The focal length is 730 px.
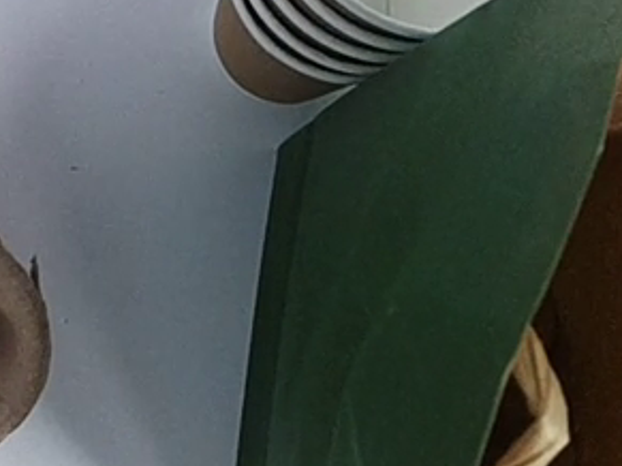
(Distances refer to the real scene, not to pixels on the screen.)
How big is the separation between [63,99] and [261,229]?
0.106 m

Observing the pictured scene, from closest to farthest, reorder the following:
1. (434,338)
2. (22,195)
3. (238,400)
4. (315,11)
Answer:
1. (434,338)
2. (315,11)
3. (22,195)
4. (238,400)

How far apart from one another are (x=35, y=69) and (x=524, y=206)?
0.269 m

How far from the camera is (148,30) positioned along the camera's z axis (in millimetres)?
315

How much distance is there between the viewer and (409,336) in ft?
0.323

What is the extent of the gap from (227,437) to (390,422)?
0.768 feet

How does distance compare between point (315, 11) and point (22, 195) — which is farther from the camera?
point (22, 195)

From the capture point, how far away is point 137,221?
0.309 m

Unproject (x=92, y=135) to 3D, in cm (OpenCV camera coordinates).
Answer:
(-9.5, -4.2, 30.5)

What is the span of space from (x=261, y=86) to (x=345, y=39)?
95mm

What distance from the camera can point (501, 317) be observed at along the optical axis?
0.257ft

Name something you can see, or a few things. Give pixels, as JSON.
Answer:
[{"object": "green bag", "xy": [411, 313]}]

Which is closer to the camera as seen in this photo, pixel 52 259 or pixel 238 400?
pixel 52 259

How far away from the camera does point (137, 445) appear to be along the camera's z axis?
11.88 inches

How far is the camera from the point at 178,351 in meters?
0.311

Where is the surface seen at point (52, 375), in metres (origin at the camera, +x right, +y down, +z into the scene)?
(-0.111, 0.059, 0.293)

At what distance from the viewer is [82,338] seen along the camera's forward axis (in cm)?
29.8

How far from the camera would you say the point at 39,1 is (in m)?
0.300
